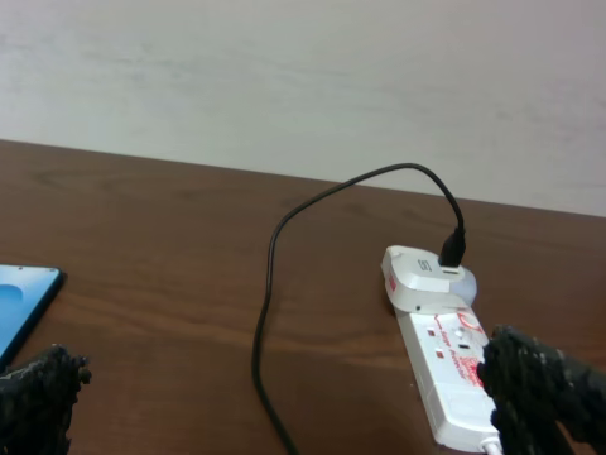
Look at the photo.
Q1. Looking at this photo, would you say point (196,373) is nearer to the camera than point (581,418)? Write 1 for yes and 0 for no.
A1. 0

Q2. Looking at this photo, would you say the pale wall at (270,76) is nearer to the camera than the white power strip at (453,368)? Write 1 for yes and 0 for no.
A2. 0

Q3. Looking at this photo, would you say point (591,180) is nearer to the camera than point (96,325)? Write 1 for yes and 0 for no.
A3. 0

